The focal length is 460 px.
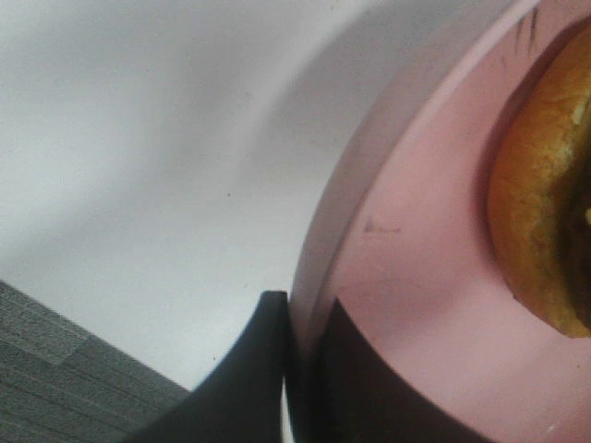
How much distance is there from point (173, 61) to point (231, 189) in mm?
58

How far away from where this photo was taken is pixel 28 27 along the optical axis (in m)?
0.146

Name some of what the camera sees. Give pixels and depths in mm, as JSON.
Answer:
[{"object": "pink plate", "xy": [406, 278], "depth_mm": 118}]

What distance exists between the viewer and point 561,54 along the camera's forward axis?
111 mm

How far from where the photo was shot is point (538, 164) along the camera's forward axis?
11.1 cm

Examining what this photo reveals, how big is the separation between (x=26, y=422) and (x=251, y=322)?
3.919 feet

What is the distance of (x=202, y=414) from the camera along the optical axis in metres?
0.065

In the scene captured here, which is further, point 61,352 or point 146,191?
point 61,352

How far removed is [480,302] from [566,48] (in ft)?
0.228

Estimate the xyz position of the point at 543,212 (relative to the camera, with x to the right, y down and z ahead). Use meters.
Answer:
(0.060, 0.002, 0.113)

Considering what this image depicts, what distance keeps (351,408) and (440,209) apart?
6.2cm

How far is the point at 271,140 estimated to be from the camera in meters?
0.200

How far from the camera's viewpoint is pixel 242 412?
0.217ft

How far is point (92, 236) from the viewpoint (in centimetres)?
18.2

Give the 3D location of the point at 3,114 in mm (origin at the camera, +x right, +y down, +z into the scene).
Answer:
(-95, -29, 152)

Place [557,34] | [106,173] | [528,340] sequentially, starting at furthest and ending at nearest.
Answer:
[106,173] → [528,340] → [557,34]

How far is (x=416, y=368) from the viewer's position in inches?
5.08

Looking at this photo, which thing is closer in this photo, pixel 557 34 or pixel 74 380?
pixel 557 34
